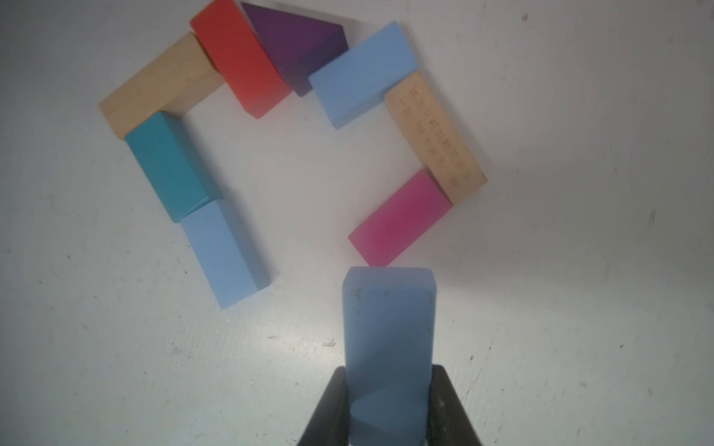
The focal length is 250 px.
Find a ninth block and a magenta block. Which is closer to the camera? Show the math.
Ninth block: at (388, 328), depth: about 7.3 cm
Magenta block: at (400, 218), depth: about 14.3 cm
Comparison: 7.3 < 14.3
Closer to the camera: ninth block
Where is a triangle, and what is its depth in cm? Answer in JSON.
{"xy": [297, 45], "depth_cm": 13.3}
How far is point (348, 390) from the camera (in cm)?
7.9
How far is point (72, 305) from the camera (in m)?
0.17
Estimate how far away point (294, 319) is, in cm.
16.8
